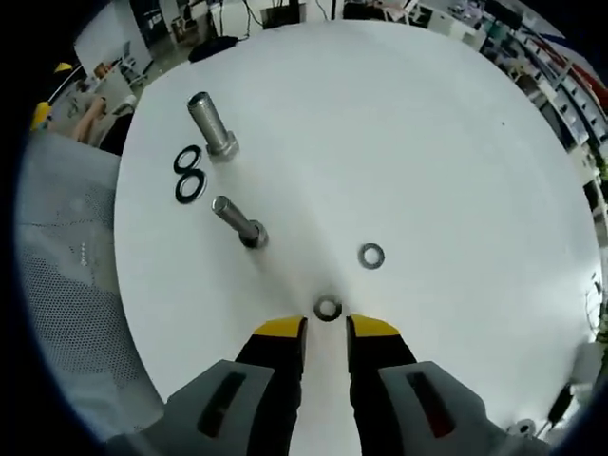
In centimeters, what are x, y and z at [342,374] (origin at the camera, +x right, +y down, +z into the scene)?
(1.7, 10.2, 11.2)

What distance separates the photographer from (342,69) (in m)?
0.211

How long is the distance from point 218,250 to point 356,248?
0.103m

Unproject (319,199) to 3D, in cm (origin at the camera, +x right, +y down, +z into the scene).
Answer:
(0.1, -2.1, 15.0)

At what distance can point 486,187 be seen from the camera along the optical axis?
159 mm

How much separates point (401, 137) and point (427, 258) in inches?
4.66

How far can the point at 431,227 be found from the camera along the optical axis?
14.5 cm

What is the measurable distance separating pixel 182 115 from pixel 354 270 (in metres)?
0.275

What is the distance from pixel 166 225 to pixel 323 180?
0.145m

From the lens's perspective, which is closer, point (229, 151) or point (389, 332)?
point (389, 332)

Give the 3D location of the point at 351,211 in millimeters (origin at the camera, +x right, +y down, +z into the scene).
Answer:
(24, -12, 148)

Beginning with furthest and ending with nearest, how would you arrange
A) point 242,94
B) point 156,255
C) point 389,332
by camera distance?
point 242,94 → point 156,255 → point 389,332

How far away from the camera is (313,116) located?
17.8 centimetres

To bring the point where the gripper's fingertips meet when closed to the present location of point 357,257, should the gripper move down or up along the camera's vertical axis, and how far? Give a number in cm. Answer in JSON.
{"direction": "up", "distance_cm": 3.5}

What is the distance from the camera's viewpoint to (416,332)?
12.1 centimetres

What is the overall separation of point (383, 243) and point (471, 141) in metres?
0.191

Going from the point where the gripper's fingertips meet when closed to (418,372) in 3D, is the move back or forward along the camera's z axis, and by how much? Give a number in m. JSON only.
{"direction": "back", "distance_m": 0.075}

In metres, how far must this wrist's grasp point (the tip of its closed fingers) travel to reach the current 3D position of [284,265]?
0.046

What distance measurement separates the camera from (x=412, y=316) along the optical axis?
0.124 m

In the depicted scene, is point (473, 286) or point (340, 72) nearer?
point (473, 286)

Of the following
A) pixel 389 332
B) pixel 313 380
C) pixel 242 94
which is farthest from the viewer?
pixel 242 94

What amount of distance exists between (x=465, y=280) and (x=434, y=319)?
0.044 metres

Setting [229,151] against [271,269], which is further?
[229,151]

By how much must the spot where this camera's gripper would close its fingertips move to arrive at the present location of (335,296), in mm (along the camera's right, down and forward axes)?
(0, -9, 2)

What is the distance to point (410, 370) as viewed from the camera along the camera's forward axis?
5.6cm

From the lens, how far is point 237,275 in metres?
0.133

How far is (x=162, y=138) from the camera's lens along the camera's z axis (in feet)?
0.584
